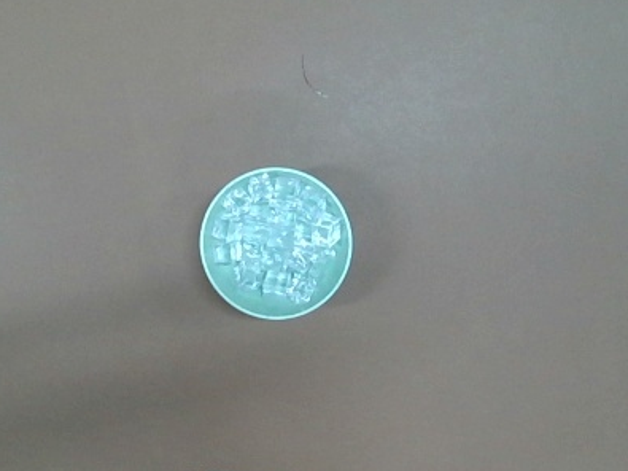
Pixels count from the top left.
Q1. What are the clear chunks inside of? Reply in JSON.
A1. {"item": "clear chunks", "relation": "in", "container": "pale green round bowl"}

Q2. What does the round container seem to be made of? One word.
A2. Plastic

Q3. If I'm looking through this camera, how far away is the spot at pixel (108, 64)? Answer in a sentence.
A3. The spot at pixel (108, 64) appears at a camera distance of 0.579 metres.

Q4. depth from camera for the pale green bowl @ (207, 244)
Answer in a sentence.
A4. In this image, the depth of the pale green bowl @ (207, 244) is roughly 0.547 metres.

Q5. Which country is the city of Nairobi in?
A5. Nairobi is in Kenya.

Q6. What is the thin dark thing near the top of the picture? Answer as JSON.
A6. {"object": "a thin hair-like strand"}

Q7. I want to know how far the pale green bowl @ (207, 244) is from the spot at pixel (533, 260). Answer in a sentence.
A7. The direct distance between the pale green bowl @ (207, 244) and the spot at pixel (533, 260) works out to 0.307 metres.

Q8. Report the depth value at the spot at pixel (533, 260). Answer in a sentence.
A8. In this image, the depth of the spot at pixel (533, 260) is roughly 0.595 metres.

